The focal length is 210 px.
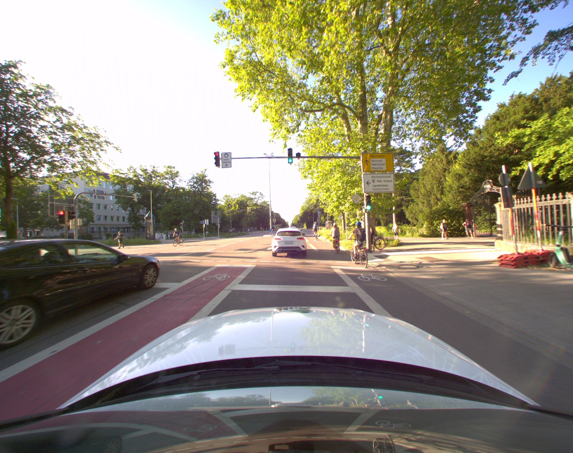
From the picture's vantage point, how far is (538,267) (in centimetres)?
591

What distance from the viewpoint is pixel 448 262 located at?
7700mm

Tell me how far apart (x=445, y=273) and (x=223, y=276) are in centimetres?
675

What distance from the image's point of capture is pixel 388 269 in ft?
24.6

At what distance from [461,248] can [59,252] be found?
47.3 ft

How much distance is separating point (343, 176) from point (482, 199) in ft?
65.9

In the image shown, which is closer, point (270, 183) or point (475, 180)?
point (475, 180)

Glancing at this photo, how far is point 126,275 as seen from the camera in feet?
16.0

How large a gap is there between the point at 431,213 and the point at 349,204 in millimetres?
14020

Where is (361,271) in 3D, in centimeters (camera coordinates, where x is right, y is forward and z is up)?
(250, 751, -159)

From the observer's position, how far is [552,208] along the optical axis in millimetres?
6850

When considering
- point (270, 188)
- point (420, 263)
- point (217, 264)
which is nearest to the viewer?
point (420, 263)

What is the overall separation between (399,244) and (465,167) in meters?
18.5

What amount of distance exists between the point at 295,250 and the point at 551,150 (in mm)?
9851

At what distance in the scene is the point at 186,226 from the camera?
51.4m

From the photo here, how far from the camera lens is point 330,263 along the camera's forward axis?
9.11 m

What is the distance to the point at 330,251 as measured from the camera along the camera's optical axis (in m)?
12.9

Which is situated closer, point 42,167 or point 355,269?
point 355,269

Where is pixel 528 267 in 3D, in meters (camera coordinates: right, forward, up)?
(6.75, 6.08, -1.17)

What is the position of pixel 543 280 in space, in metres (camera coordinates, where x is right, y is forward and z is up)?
(5.80, 4.92, -1.25)

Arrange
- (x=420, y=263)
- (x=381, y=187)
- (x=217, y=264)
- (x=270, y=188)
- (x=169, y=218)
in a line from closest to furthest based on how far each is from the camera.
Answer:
(x=420, y=263) < (x=217, y=264) < (x=381, y=187) < (x=270, y=188) < (x=169, y=218)

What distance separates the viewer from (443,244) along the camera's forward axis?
13.2m

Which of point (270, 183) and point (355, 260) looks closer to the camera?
point (355, 260)
